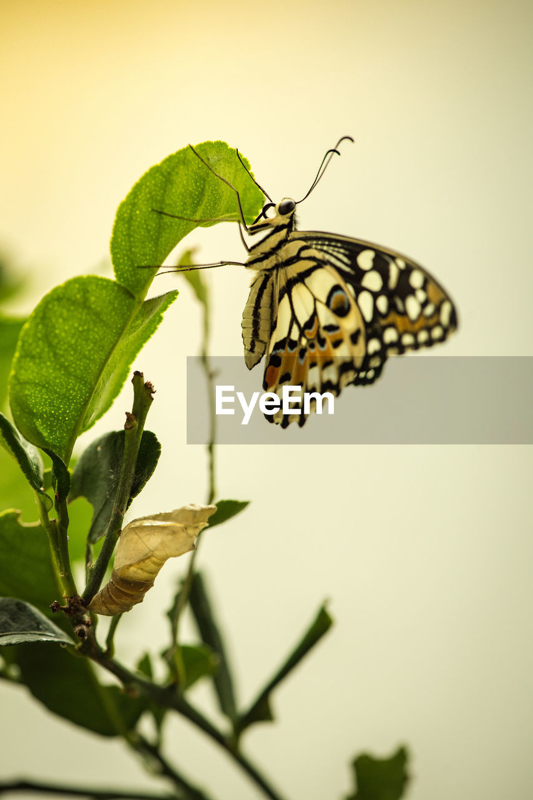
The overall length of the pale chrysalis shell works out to 2.7 cm.
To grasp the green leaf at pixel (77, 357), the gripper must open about 2.3 cm.
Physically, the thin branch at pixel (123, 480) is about 4.7 cm in length.
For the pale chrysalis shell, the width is 1.0 cm.
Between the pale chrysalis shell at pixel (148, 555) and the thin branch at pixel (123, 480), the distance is 1.8 cm.
